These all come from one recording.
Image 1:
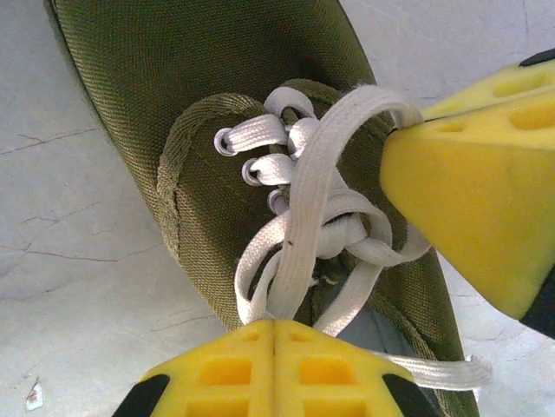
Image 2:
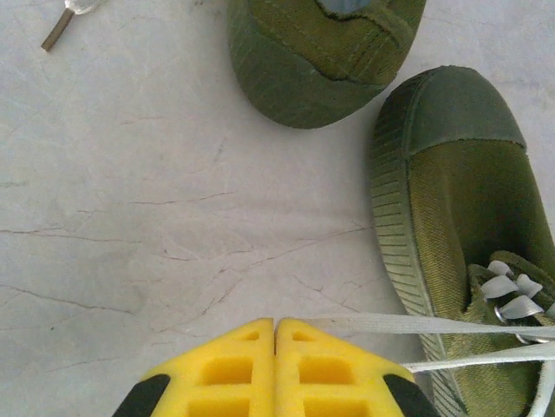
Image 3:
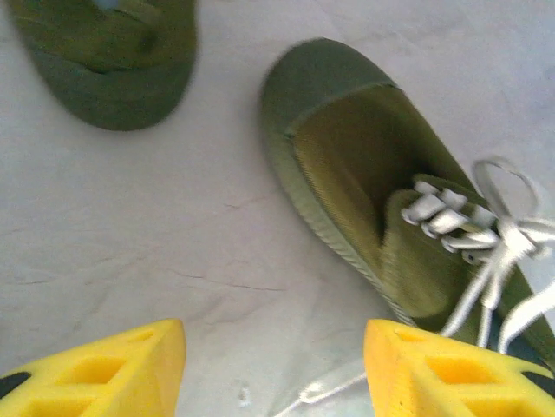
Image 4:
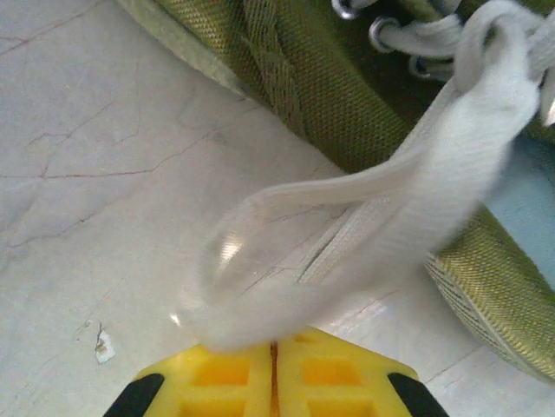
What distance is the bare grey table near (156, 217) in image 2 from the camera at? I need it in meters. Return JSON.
{"answer_m": 0.136}
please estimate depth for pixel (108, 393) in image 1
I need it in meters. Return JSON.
{"answer_m": 0.130}
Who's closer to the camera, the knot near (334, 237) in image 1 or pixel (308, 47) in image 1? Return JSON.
{"answer": "knot near (334, 237) in image 1"}
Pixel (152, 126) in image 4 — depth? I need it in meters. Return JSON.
{"answer_m": 0.106}
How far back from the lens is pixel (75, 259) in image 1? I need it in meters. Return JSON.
{"answer_m": 0.126}
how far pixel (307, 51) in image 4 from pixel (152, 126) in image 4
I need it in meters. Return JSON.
{"answer_m": 0.059}
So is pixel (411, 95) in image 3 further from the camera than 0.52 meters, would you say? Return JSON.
{"answer": false}
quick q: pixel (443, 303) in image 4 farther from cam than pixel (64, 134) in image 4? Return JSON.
{"answer": true}
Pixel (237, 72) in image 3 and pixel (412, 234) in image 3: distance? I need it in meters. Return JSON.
{"answer_m": 0.132}
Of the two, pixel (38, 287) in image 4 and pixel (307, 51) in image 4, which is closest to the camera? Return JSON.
{"answer": "pixel (307, 51) in image 4"}
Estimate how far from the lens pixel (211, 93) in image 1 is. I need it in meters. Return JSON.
{"answer_m": 0.105}
